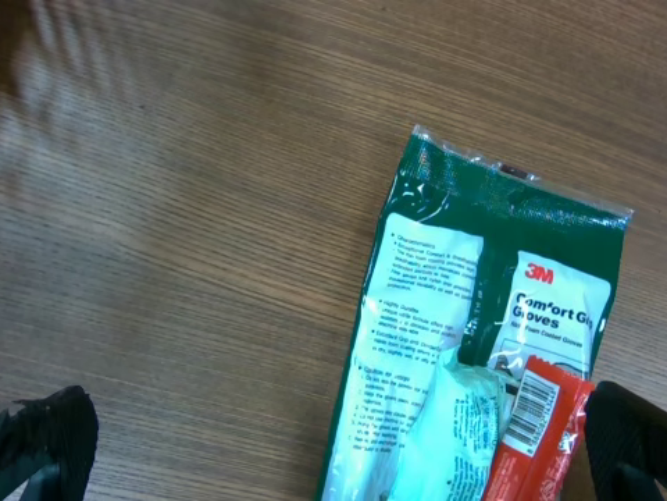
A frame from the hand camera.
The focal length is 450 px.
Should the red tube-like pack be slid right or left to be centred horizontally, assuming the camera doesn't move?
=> left
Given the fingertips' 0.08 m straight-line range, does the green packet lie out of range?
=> yep
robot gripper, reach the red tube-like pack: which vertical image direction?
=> down
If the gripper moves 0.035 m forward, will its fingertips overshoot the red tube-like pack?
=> nope
